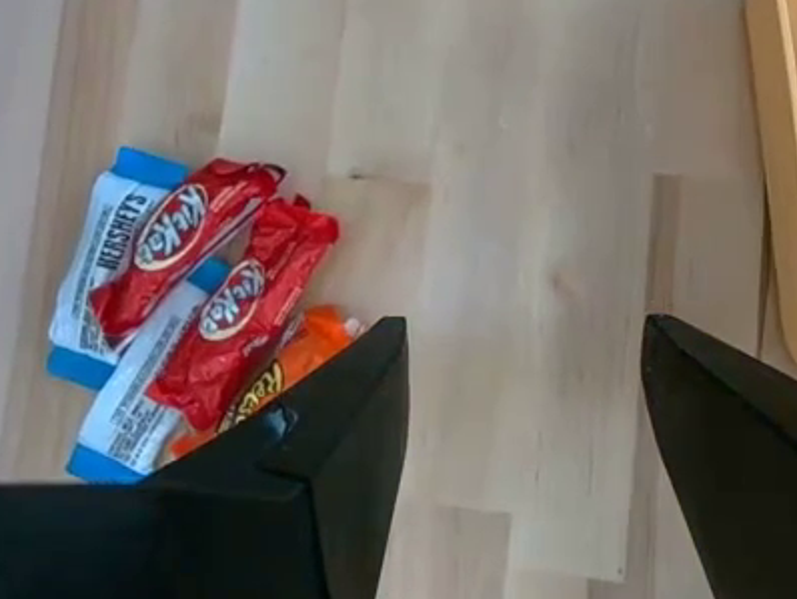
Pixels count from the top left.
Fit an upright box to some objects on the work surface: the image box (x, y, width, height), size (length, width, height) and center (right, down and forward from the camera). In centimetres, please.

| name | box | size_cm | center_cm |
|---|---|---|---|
| white blue Hershey's packet | [48, 146, 140, 245] | [9.2, 3.0, 1.9] | [-10.9, -1.3, 26.9] |

